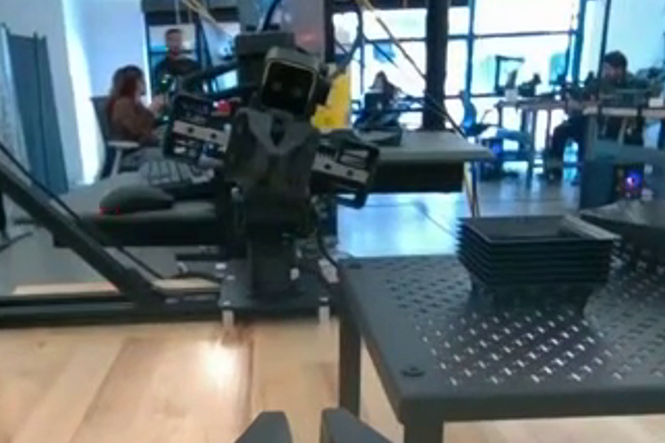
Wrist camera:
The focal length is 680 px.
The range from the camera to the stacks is 33 centimeters.
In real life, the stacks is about 7 centimeters long.
